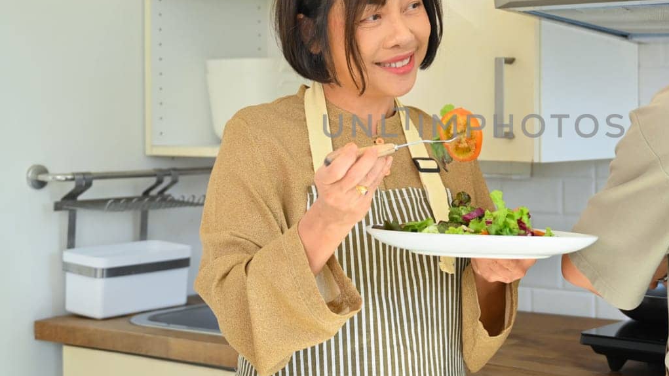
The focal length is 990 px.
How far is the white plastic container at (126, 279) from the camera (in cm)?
239.1
